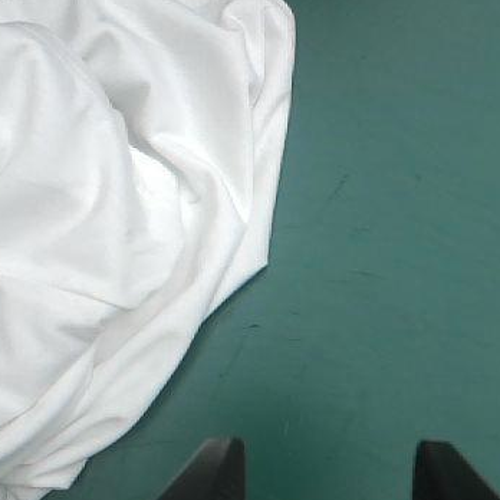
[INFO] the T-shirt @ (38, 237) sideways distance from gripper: left: 11.3 cm
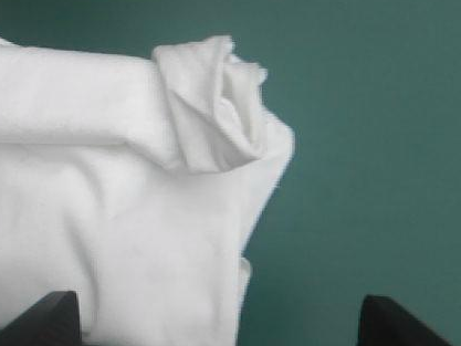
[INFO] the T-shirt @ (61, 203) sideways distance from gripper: left: 6.3 cm
